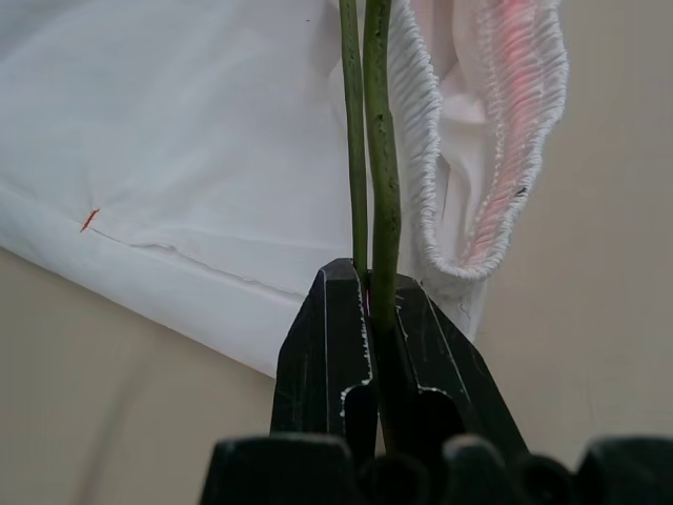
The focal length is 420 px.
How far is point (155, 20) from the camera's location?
0.203m

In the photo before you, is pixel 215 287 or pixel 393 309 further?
pixel 215 287

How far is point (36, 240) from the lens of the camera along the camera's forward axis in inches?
6.94

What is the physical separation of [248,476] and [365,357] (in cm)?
2.3

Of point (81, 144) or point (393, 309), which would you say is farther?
point (81, 144)

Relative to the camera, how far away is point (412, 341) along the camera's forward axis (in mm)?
65

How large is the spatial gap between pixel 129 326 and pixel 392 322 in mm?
141

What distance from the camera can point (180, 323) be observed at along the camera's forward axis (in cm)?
17.4

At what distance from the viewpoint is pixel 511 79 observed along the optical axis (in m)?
0.115

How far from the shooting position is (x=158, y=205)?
7.29 inches

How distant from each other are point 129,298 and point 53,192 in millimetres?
60

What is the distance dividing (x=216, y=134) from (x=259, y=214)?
44mm

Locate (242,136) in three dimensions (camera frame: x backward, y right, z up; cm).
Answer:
(-19.6, -4.2, 5.4)

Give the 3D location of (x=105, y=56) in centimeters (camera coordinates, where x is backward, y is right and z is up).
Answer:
(-19.7, -10.8, 9.3)

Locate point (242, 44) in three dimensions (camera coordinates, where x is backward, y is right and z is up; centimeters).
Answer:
(-20.5, -4.4, 10.2)

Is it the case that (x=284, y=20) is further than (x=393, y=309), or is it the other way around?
(x=284, y=20)

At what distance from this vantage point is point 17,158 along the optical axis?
0.601 feet

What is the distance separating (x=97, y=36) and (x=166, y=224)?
0.334 feet

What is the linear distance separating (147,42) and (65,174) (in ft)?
0.246

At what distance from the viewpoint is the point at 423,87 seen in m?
0.091

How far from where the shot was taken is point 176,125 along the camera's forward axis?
7.63 inches
